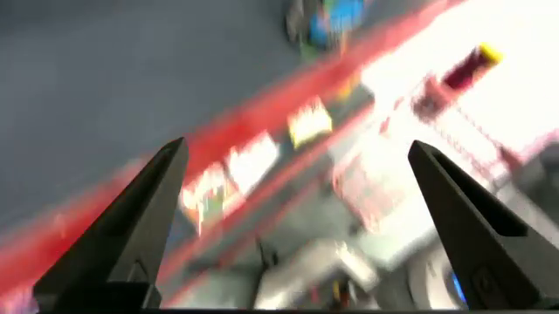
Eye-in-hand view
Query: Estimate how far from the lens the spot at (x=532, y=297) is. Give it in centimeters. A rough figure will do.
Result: 7
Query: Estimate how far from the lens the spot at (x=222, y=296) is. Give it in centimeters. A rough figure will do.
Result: 101
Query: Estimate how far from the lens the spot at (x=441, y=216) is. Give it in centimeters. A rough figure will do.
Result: 10
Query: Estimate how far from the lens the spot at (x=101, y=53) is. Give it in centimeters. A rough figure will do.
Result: 23
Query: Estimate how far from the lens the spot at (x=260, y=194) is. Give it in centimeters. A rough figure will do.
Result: 67
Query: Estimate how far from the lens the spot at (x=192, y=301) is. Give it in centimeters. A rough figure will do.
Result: 97
